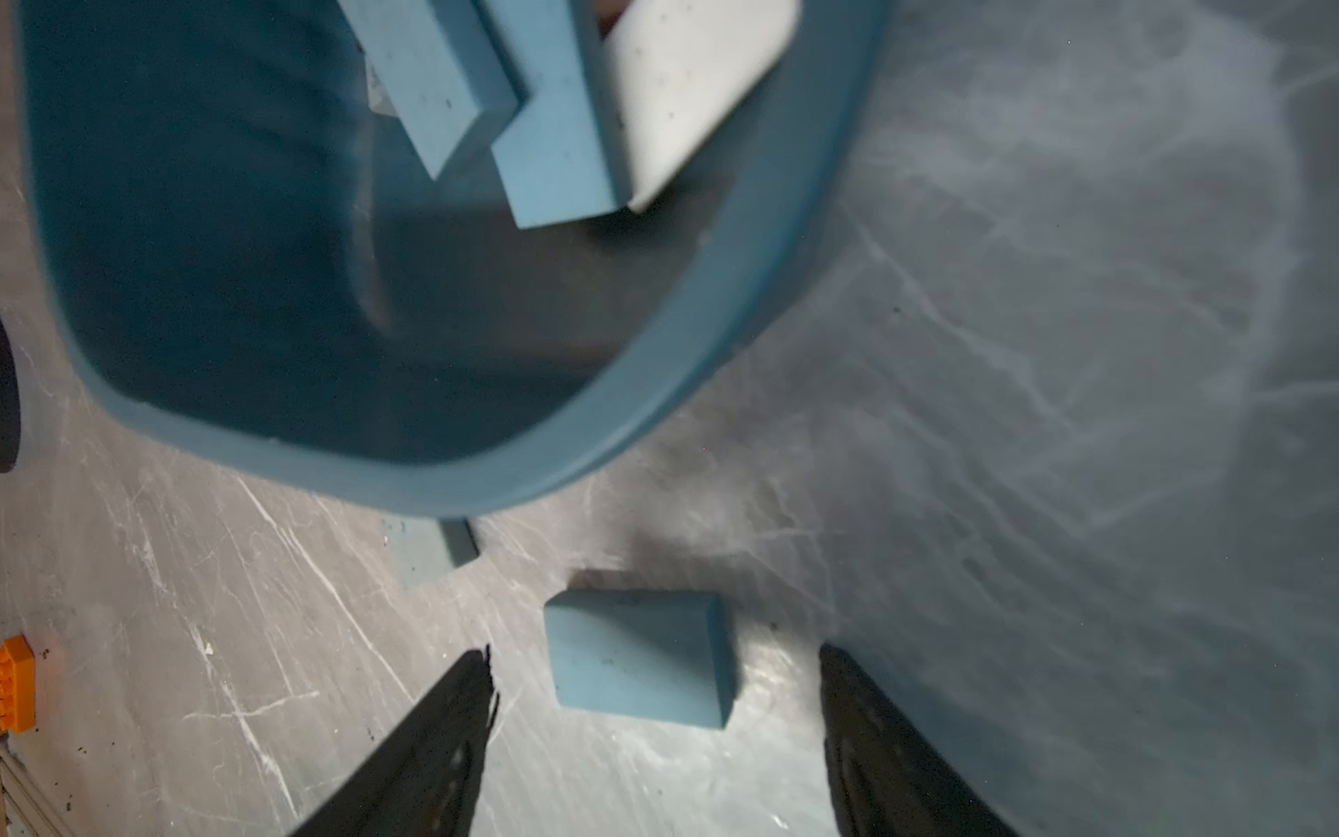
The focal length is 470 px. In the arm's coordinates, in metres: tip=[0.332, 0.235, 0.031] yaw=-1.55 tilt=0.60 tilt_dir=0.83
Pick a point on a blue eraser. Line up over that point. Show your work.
Blue eraser: pixel (640, 656)
Spot straight below the gripper: (674, 654)
Gap right in the picture ≈ -0.009 m
Gap up in the picture ≈ -0.003 m
Picture right, in the arm's axes = (cos(yaw), sin(yaw)) = (cos(-1.55), sin(-1.55)) = (0.021, -1.000)
Picture up, in the arm's axes = (-sin(yaw), cos(yaw)) = (1.000, 0.021)
Move = gap right × picture right + gap up × picture up = -0.009 × (0.021, -1.000) + (-0.003) × (1.000, 0.021) = (-0.003, 0.009) m
New position = tip + move = (0.332, 0.235) + (-0.003, 0.009) = (0.329, 0.244) m
Length of the move = √((-0.003)² + 0.009²) = 0.009 m
Lined up already (within 0.02 m)? 0.009 < 0.02, so yes
